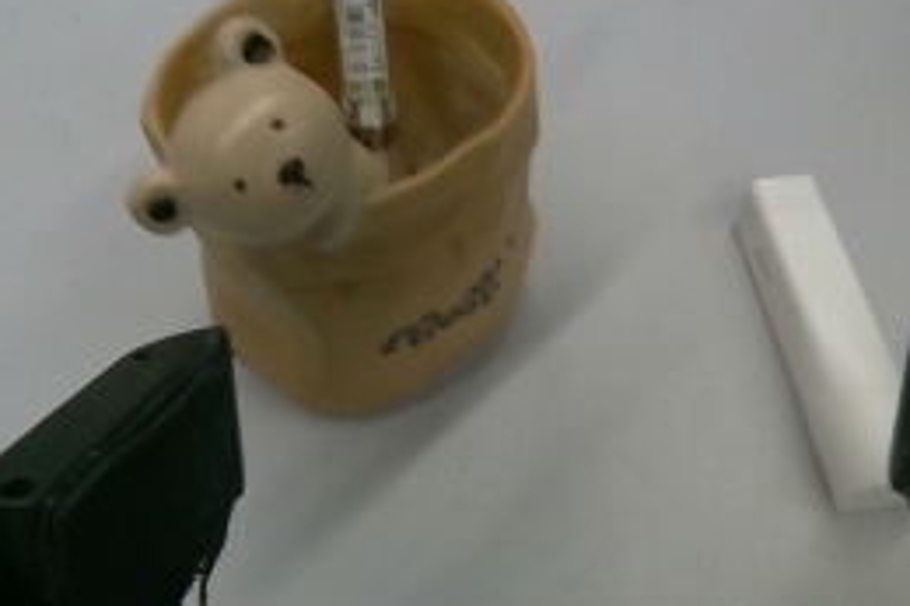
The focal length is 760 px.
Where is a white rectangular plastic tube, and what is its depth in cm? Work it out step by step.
Position in the image: (827, 338)
Endpoints: (772, 178), (889, 501)
Apparent size = √((889 − 772)² + (501 − 178)²) = 344 px
Physical size ≈ 8.9 cm
Depth = focal length × physical size ÷ apparent size = 760 × 8.9 ÷ 344 = 19.7 cm
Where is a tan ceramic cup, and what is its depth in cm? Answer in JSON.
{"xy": [355, 320], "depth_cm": 15.7}
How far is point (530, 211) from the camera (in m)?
0.188
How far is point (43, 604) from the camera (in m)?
0.061
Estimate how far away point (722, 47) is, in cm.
26.4
